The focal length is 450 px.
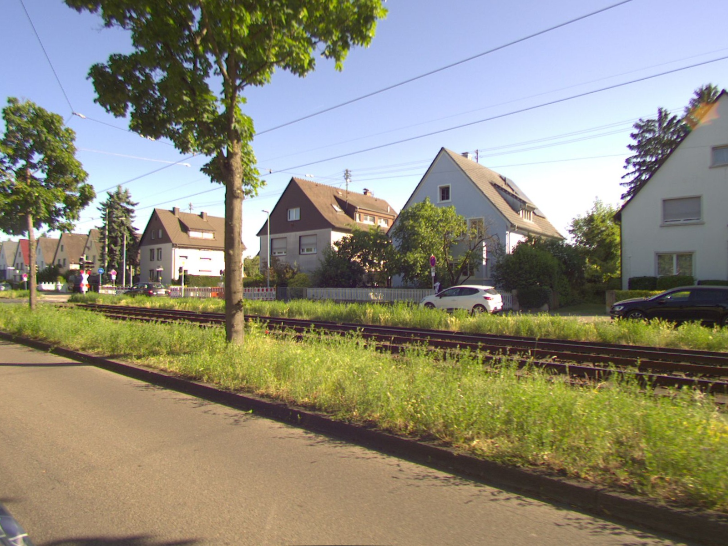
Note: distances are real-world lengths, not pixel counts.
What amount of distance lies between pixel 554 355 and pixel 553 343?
63.2 inches

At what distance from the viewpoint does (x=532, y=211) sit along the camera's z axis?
3572 cm

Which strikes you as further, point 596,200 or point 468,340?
point 596,200

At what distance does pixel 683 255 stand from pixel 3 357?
29.4 m

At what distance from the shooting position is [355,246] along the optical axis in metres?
35.1

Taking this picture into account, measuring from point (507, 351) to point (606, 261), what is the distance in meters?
34.3

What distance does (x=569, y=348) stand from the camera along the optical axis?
10835 mm

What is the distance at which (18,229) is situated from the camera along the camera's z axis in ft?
50.0

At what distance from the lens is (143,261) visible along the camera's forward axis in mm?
62407

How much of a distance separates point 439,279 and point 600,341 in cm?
1681

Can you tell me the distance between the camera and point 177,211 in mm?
62104

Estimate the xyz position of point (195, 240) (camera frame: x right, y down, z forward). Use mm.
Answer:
(-23008, -4390, 60972)

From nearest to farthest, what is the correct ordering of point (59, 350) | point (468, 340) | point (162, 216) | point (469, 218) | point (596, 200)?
point (59, 350) → point (468, 340) → point (469, 218) → point (596, 200) → point (162, 216)

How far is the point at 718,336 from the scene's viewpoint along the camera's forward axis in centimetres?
1043

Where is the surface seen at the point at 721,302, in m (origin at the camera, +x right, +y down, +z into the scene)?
(11.90, 0.95, 15.75)

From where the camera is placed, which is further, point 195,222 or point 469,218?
point 195,222

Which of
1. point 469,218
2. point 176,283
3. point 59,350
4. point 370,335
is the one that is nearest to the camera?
point 59,350

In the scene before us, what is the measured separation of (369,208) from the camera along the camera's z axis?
49200mm

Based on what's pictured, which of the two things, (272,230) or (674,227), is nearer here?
(674,227)

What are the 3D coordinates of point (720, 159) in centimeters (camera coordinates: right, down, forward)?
(1839, -570, 2442)

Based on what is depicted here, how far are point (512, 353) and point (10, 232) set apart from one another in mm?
16220

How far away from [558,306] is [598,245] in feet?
62.2

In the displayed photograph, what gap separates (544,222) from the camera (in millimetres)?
39678
